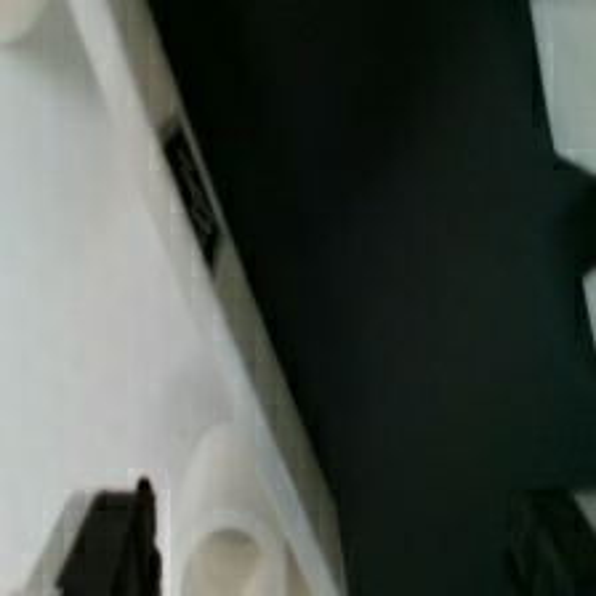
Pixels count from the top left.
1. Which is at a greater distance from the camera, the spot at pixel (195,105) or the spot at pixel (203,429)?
spot at pixel (203,429)
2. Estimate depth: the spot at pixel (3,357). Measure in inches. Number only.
5.0
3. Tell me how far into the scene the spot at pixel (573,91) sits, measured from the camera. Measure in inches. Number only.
4.9
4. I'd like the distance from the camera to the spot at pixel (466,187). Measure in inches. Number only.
5.2
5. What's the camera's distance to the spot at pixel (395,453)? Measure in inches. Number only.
5.9
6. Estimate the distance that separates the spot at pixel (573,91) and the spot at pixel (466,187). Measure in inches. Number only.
1.3
